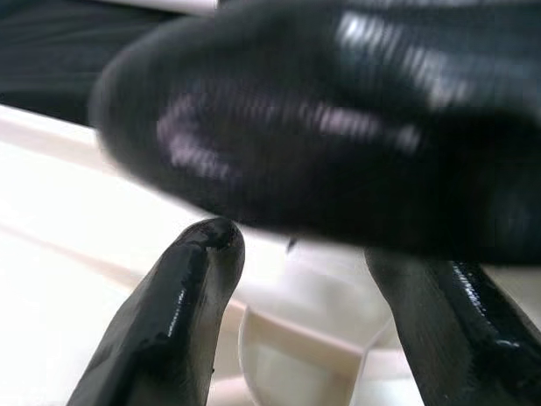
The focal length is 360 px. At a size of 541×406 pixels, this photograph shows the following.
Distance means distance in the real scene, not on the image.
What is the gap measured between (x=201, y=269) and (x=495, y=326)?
53 millimetres

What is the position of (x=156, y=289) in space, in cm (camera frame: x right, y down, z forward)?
(-2.1, 1.6, 6.5)

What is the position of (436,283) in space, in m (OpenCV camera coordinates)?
(0.032, 0.015, 0.067)

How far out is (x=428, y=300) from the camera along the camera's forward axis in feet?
0.227

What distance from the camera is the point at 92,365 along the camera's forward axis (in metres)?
0.061

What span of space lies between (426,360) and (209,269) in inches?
1.87

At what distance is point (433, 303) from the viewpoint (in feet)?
0.220

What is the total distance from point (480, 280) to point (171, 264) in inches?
2.30

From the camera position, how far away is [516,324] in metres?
0.058

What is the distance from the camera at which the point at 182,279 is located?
0.065m

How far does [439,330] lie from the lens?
6.5 cm

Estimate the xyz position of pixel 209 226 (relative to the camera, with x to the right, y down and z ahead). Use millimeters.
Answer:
(-15, 6, 89)

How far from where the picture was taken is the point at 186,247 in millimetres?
77

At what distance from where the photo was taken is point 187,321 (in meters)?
0.061

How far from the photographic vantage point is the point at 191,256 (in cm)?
7.2
